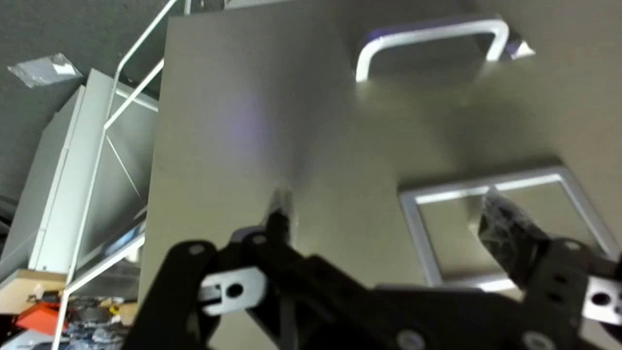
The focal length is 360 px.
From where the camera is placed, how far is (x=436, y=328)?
81mm

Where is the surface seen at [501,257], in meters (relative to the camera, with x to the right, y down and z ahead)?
(0.075, 0.033, 0.142)

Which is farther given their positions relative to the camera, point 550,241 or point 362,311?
point 550,241

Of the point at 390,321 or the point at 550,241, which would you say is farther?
the point at 550,241

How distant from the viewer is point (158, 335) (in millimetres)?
76

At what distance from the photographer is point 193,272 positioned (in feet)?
0.317

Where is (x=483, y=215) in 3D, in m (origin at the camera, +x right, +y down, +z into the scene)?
(0.076, 0.018, 0.159)

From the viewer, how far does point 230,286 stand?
0.112m

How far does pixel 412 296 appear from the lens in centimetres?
9.3

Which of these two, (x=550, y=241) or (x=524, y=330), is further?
(x=550, y=241)

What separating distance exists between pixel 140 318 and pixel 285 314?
0.036m

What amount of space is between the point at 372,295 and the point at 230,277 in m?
0.048

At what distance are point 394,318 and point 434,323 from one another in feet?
0.052

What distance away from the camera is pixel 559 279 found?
0.091m

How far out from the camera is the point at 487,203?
0.156m

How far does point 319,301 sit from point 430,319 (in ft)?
0.088

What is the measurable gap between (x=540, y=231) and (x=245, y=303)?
10.5cm

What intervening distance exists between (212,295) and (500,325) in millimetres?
79

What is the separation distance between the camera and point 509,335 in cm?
7.4

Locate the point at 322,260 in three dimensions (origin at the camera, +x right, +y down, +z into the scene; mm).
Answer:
(2, 23, 97)

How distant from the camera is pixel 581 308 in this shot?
8.2 centimetres
